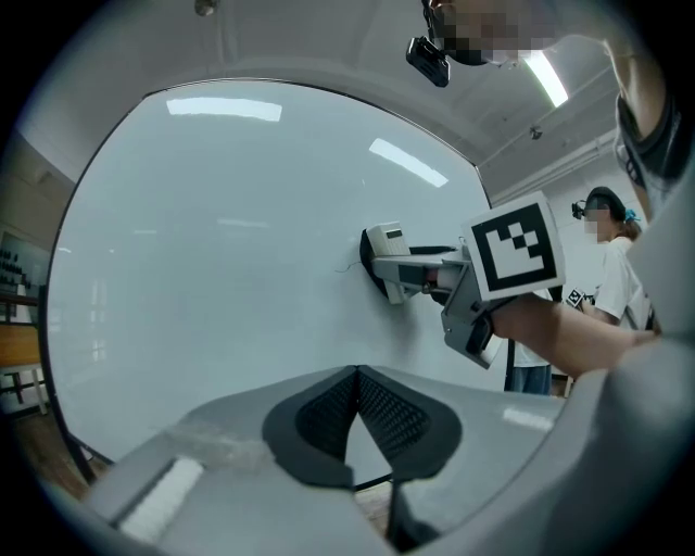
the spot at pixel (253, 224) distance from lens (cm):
18
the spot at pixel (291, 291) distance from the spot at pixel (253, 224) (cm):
10
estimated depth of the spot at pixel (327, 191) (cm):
23
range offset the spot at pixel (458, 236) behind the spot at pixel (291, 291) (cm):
13
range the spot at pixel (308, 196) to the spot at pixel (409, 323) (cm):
24
